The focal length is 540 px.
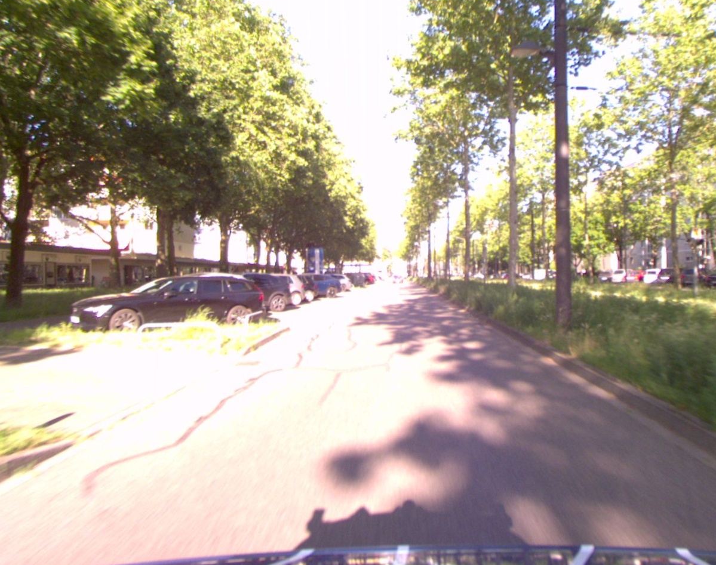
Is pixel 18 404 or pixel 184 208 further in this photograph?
pixel 184 208

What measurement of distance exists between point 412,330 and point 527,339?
4393 millimetres

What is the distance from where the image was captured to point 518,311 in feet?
41.0

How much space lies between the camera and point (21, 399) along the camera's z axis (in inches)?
292

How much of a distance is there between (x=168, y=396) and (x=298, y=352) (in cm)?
407

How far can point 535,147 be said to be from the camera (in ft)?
169

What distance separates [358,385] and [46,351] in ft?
21.1

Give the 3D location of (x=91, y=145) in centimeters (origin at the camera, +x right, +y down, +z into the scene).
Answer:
(-786, -411, 1701)

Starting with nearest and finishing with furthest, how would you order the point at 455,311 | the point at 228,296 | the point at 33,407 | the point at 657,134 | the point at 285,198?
1. the point at 33,407
2. the point at 228,296
3. the point at 455,311
4. the point at 657,134
5. the point at 285,198

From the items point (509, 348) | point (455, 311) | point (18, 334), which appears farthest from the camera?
point (455, 311)

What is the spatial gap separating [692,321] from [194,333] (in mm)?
9864

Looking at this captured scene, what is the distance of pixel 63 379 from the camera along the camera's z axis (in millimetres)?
8621

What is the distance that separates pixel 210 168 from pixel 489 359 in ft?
49.8

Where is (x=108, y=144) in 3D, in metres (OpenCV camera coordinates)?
(-7.32, -4.14, 16.95)

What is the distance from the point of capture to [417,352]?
10985 millimetres

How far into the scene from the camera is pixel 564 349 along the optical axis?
9.30 metres

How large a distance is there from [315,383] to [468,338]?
17.9 feet

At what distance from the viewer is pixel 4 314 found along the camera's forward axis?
16.8 m

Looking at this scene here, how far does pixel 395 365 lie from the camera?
9.68 metres

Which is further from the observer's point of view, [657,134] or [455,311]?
[657,134]

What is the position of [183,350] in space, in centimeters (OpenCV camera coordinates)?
(-327, 130, 1078)

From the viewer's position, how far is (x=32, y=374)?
900 centimetres

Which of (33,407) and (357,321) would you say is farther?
(357,321)
